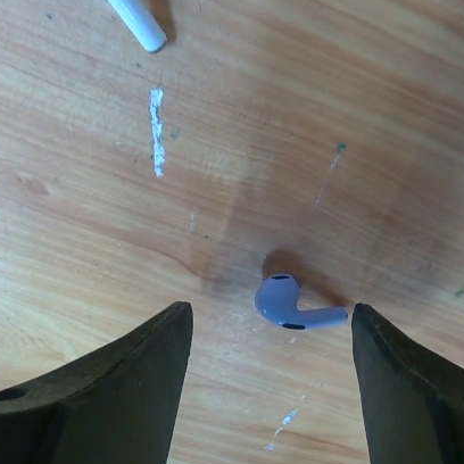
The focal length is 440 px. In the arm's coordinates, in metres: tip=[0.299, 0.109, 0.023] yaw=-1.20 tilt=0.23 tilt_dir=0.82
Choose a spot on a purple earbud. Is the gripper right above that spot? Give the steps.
Purple earbud: at (276, 297)
Going straight down, the gripper lands at: (270, 315)
Offset right in the image ~ 0.003 m
Offset up in the image ~ 0.007 m
Image right, in the arm's axes = (cos(yaw), sin(yaw)) = (cos(-1.20), sin(-1.20)) = (0.362, -0.932)
Image up, in the arm's axes = (-sin(yaw), cos(yaw)) = (0.932, 0.362)
Move = offset right * image right + offset up * image up = 0.003 * (0.362, -0.932) + 0.007 * (0.932, 0.362) = (0.008, 0.000) m
Goal = tip + move = (0.299, 0.109) + (0.008, 0.000) = (0.307, 0.109) m
Distance to move = sqrt(0.008**2 + 0.000**2) = 0.008 m
Lined up (within 0.02 m)? 0.008 < 0.02, so yes
